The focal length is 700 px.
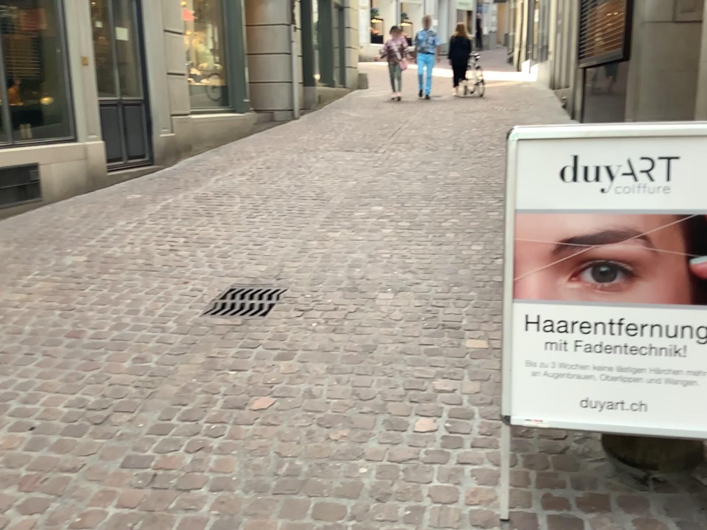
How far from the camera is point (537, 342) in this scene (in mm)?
2081

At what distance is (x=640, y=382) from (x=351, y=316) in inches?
75.7

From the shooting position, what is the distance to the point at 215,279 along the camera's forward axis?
14.6ft

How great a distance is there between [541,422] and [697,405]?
0.43 metres

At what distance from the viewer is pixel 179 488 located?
2366mm

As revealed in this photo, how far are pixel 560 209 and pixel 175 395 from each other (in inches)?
70.4

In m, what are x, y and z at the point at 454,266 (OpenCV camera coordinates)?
(0.64, 0.01, 4.47)

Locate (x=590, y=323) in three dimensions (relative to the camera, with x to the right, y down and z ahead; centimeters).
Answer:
(69, 17, 204)

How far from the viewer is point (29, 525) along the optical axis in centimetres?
224

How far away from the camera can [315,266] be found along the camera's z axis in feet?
15.1

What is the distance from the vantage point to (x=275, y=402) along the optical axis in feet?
9.49

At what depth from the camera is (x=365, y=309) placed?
3838 millimetres

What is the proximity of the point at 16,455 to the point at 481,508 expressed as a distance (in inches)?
66.1

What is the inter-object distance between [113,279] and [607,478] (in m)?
3.28

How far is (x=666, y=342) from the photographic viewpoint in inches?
78.9

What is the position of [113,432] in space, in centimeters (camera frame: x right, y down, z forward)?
(-93, 64, 272)

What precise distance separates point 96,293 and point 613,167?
10.6ft

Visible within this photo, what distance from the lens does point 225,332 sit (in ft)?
11.9
